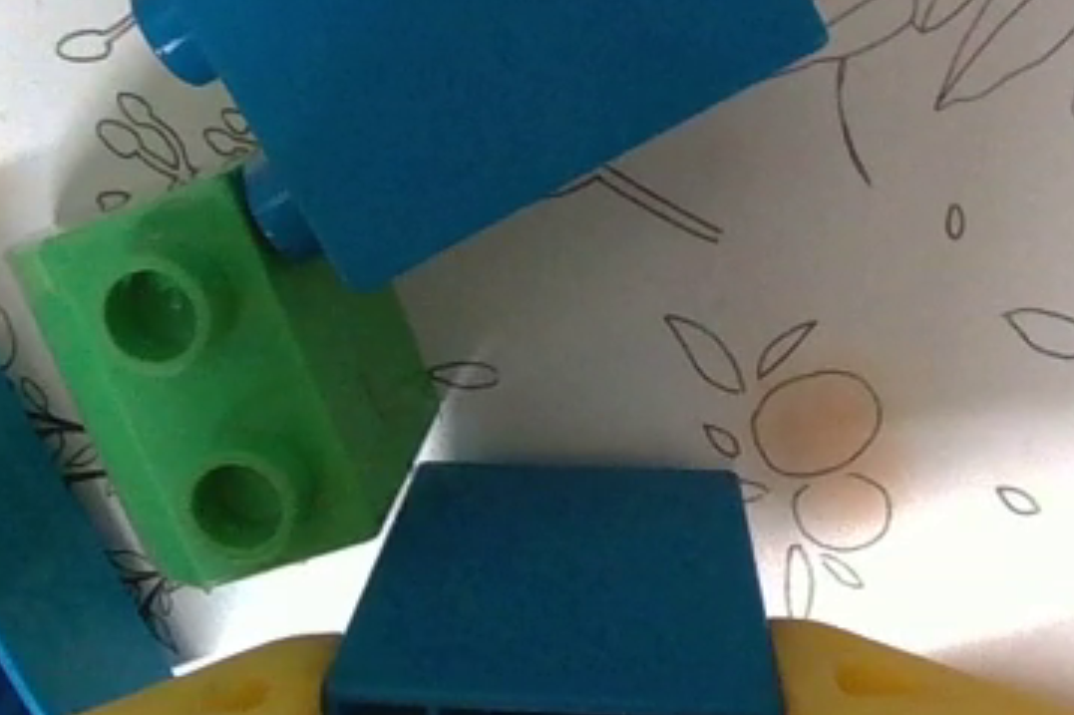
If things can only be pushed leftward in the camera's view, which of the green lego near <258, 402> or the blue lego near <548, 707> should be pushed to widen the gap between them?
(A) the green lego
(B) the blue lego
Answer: (A)
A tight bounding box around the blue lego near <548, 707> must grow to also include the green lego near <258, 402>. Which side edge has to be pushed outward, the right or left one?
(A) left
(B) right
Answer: (A)
